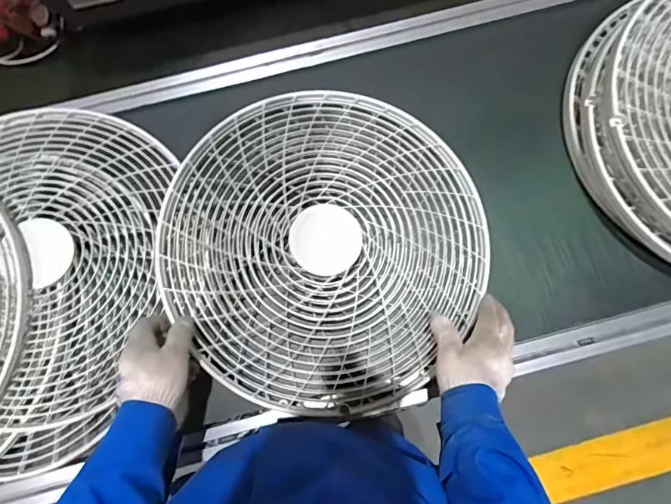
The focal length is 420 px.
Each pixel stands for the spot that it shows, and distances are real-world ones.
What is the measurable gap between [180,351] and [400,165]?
39.7cm

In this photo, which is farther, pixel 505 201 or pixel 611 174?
pixel 505 201

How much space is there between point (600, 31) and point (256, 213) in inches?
24.79

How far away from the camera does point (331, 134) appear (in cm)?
63.6

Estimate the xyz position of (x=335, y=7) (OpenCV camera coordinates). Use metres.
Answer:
(0.001, -0.964, 1.674)

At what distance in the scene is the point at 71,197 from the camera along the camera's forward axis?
0.61m

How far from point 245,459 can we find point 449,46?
0.76m

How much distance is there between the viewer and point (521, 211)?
34.87 inches

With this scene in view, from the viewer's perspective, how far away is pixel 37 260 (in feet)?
1.89

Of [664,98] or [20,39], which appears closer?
[664,98]

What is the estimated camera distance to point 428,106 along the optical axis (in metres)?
0.85

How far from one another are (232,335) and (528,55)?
0.71 metres

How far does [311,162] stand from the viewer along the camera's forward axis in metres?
0.62

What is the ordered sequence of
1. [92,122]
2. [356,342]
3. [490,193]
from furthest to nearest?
[490,193], [92,122], [356,342]

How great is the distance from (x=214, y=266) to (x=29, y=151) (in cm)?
33.7

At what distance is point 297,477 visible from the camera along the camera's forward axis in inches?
15.20

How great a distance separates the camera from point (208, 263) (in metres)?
0.59

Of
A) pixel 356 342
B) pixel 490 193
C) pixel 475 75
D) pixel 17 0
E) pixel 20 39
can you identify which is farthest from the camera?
pixel 20 39

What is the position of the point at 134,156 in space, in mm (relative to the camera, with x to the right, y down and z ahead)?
(-306, -145, 639)

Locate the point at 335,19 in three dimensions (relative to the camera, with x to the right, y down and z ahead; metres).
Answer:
(-0.002, -0.937, 1.712)

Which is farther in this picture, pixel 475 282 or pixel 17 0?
pixel 17 0

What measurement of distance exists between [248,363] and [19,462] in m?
0.35

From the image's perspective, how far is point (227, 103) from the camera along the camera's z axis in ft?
2.32
